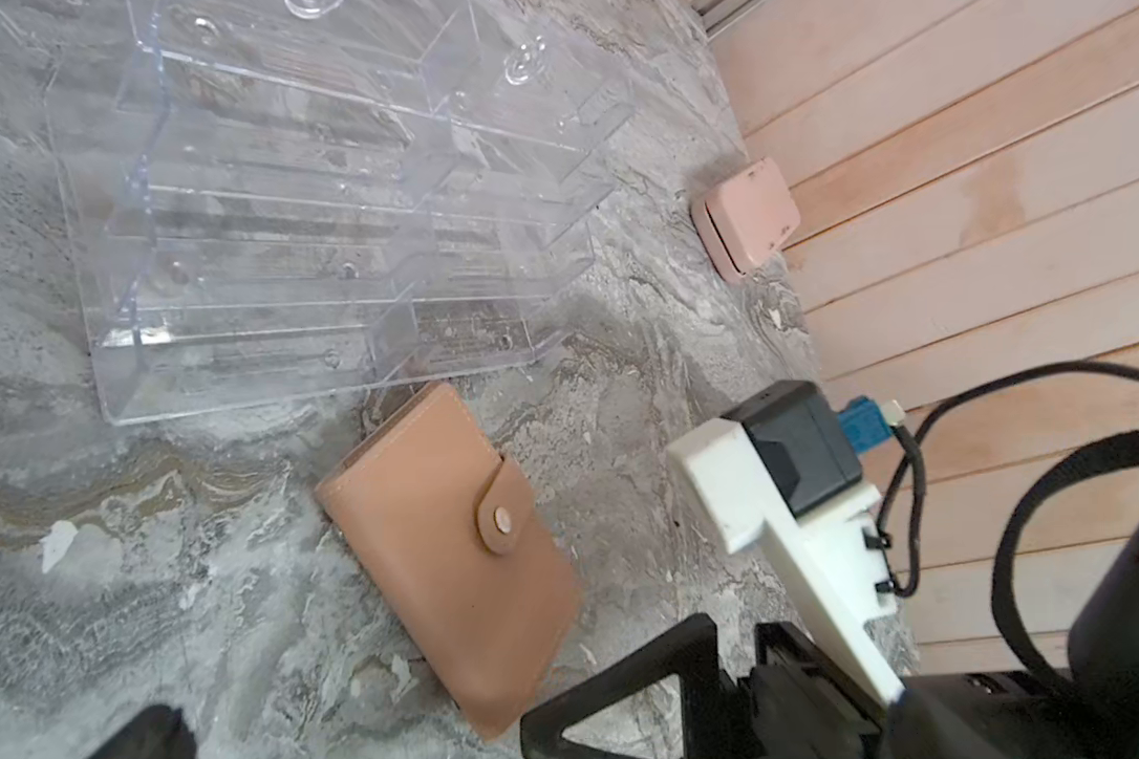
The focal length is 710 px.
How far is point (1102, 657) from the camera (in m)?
0.177
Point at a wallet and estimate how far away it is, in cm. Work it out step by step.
Position in the image: (429, 501)
Edges: (380, 427), (545, 672)
Span in the image = sqrt((545 - 380)^2 + (672 - 427)^2) = 295 px
True span: about 10.8 cm
Depth = focal length * true span / span in the image = 710 * 10.8 / 295 = 26.0 cm
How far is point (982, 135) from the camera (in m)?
0.632
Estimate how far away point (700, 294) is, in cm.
51.3
